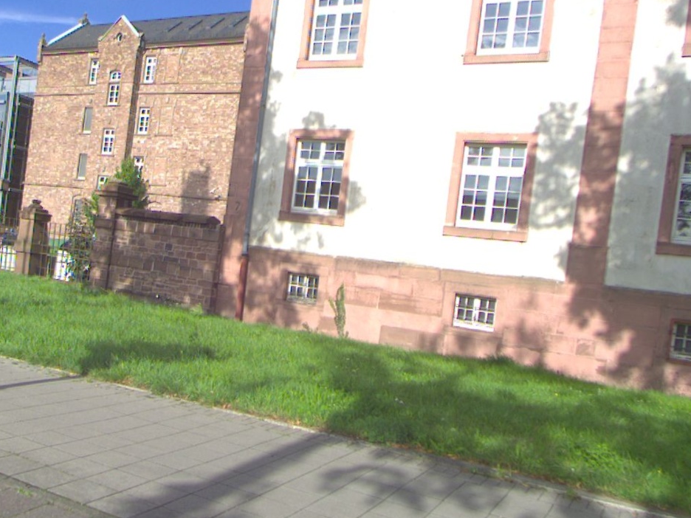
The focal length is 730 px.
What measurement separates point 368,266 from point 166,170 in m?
42.9

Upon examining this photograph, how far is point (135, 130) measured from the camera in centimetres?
5716

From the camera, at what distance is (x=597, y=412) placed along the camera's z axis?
26.1 feet

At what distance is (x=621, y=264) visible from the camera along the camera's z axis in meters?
13.8

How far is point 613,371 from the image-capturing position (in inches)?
538

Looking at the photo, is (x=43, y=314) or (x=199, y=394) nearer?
(x=199, y=394)

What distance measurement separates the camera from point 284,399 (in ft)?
22.7

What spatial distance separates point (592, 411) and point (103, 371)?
16.7ft

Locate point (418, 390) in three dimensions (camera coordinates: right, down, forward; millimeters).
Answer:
(794, 1423, 8290)

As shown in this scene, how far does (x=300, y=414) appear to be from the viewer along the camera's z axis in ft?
21.4

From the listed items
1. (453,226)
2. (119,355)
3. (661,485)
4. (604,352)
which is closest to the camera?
(661,485)

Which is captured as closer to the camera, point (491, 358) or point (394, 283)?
point (491, 358)

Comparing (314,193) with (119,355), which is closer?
(119,355)

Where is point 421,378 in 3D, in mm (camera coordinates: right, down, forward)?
(917, 1447, 9280)

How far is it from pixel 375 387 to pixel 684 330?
25.6ft

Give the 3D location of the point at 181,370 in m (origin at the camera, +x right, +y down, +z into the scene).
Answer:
(-1.71, 1.12, 7.41)

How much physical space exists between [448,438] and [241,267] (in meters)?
11.1

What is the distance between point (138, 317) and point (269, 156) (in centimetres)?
606

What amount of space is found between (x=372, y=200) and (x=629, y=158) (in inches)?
190

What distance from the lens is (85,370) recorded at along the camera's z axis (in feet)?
24.1

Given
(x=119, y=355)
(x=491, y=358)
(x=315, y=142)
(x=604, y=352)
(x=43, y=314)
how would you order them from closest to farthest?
1. (x=119, y=355)
2. (x=43, y=314)
3. (x=491, y=358)
4. (x=604, y=352)
5. (x=315, y=142)

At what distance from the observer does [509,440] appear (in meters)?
6.60

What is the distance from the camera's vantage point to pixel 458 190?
592 inches
